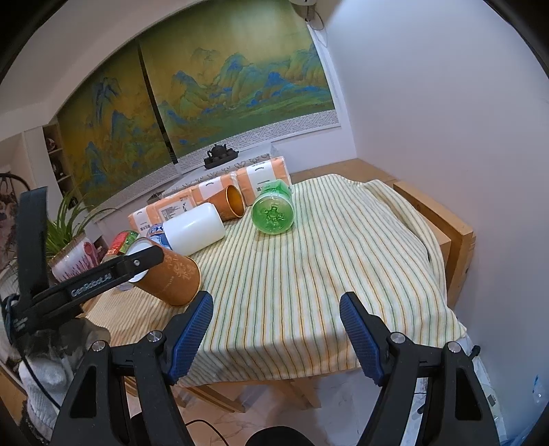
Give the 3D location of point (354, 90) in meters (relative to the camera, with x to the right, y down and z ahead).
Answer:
(0.573, -1.067, 1.181)

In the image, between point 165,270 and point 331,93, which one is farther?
point 331,93

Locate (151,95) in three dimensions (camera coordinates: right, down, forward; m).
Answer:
(-1.121, -1.280, 1.340)

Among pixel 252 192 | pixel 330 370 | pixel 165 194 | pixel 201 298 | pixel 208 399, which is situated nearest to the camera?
pixel 201 298

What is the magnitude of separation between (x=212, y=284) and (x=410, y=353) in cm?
25.1

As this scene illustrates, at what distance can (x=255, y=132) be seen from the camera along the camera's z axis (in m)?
1.619

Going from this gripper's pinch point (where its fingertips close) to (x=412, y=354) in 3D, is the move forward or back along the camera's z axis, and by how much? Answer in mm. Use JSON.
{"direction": "back", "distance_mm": 70}

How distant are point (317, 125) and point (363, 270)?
1.706 meters

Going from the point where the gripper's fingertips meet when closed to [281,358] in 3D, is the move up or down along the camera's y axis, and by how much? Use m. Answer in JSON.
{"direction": "down", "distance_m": 0.082}

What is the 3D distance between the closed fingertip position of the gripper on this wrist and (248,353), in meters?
0.095

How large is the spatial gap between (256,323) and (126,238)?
0.312 meters

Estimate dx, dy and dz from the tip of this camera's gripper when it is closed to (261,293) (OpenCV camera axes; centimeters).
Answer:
(-1.7, 2.6, 10.3)

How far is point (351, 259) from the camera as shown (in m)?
0.228

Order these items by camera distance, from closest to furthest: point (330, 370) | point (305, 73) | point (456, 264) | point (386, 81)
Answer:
point (330, 370)
point (456, 264)
point (386, 81)
point (305, 73)

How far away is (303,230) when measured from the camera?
32.3 centimetres

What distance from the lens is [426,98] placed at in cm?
56.6

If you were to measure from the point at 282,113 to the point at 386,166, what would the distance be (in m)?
0.927

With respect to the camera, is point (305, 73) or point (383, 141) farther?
point (305, 73)

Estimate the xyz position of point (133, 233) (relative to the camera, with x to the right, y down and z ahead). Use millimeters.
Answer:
(-286, -9, 359)

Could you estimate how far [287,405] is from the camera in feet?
2.156

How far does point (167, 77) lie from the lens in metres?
1.277

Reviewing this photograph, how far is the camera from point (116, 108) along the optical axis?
133.5cm

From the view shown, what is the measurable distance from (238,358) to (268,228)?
0.197 m

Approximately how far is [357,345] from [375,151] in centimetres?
154.6

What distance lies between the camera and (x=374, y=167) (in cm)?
138.9

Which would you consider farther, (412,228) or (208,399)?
(208,399)

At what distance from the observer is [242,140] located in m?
1.649
